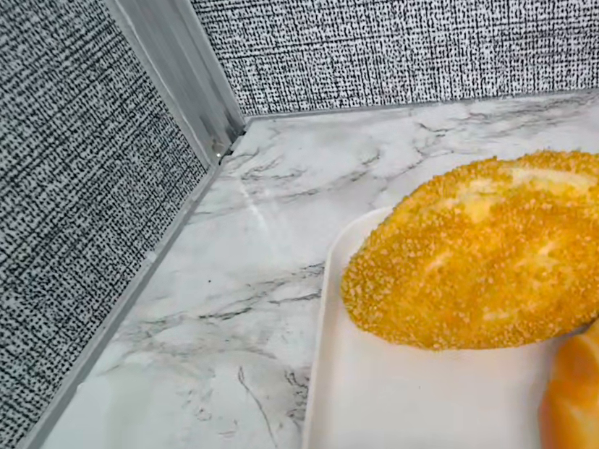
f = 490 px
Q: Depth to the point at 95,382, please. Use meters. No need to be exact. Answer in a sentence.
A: Seen from the camera, the point at 95,382 lies at a depth of 0.29m.
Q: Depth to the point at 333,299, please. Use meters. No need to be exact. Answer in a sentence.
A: Seen from the camera, the point at 333,299 lies at a depth of 0.26m.
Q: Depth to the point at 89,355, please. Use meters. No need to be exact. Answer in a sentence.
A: Seen from the camera, the point at 89,355 lies at a depth of 0.34m.
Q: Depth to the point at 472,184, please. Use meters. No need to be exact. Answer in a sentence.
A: Seen from the camera, the point at 472,184 lies at a depth of 0.19m.
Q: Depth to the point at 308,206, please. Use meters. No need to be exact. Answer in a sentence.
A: Seen from the camera, the point at 308,206 lies at a depth of 0.34m.
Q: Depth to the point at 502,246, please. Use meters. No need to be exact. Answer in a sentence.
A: Seen from the camera, the point at 502,246 lies at a depth of 0.18m.
